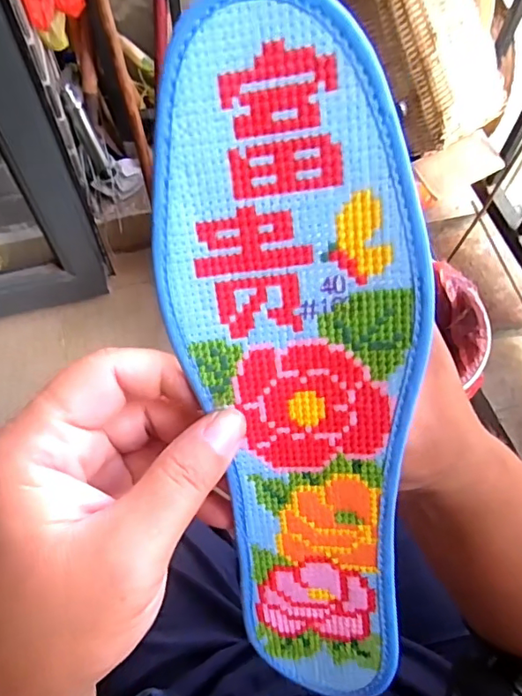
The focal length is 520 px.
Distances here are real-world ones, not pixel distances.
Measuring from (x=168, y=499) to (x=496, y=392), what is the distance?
0.95 meters

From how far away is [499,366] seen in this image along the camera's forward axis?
39.22 inches

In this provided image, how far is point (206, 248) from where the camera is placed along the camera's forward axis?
0.16 meters

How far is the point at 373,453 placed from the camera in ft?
0.56

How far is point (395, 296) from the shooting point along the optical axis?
0.507ft

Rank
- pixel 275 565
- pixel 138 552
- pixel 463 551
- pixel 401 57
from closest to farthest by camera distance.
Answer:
pixel 138 552
pixel 275 565
pixel 463 551
pixel 401 57

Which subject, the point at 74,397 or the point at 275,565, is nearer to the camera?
the point at 74,397

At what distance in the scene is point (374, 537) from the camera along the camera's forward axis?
7.02 inches

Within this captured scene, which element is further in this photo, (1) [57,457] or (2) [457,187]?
(2) [457,187]

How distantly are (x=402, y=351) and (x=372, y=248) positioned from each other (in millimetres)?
32

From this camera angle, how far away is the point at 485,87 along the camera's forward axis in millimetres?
956

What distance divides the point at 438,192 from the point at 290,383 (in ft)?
3.15

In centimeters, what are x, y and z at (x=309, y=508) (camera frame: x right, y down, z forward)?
(1.7, 5.8, 18.2)

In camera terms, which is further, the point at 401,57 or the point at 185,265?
the point at 401,57

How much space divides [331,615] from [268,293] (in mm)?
128

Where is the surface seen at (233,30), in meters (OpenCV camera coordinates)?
(-0.007, -0.079, 0.139)

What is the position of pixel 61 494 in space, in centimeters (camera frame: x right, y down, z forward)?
(-6.0, 4.4, 15.1)

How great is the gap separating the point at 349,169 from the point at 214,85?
4.2 centimetres

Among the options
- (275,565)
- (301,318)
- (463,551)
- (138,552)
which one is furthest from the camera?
(463,551)

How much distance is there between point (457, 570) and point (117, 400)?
0.19 m

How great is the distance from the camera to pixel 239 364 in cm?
16.8

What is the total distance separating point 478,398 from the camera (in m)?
0.98

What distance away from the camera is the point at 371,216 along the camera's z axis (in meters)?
0.15
